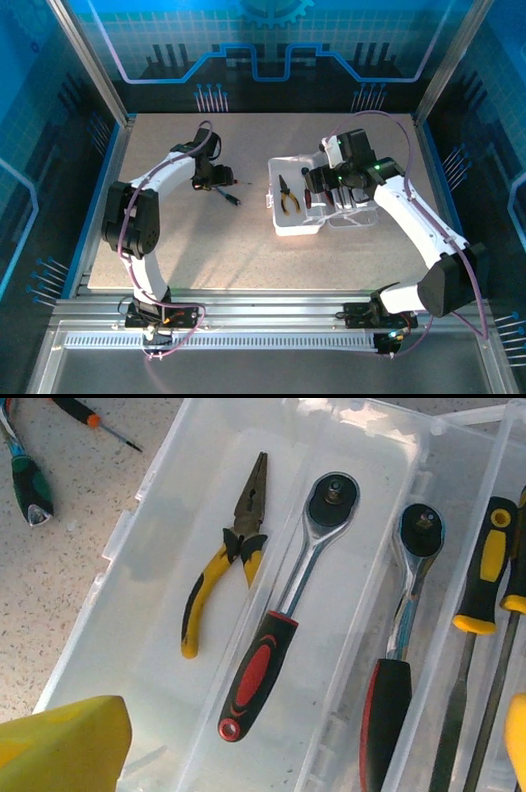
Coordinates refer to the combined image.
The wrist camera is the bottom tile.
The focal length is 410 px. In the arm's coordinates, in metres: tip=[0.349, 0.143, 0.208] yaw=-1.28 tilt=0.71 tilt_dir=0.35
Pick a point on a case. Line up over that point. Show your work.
Case: at (165, 718)
Spot straight below the gripper: (328, 684)
Gap right in the picture ≈ -0.115 m
Gap up in the picture ≈ -0.022 m
Picture right, in the arm's axes = (cos(yaw), sin(yaw)) = (cos(-1.28), sin(-1.28)) = (0.287, -0.958)
Picture up, in the arm's axes = (-sin(yaw), cos(yaw)) = (0.958, 0.287)
Move = gap right × picture right + gap up × picture up = -0.115 × (0.287, -0.958) + (-0.022) × (0.958, 0.287) = (-0.054, 0.104) m
Goal = tip + move = (0.349, 0.143) + (-0.054, 0.104) = (0.295, 0.247) m
Distance to move = √((-0.054)² + 0.104²) = 0.117 m
Lined up before the move (within 0.02 m)? 0.117 ≥ 0.02, so no
